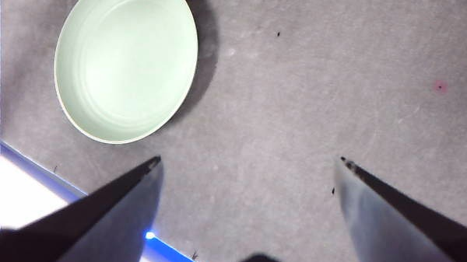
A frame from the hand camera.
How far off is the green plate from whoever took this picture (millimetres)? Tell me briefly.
It's about 430mm away.
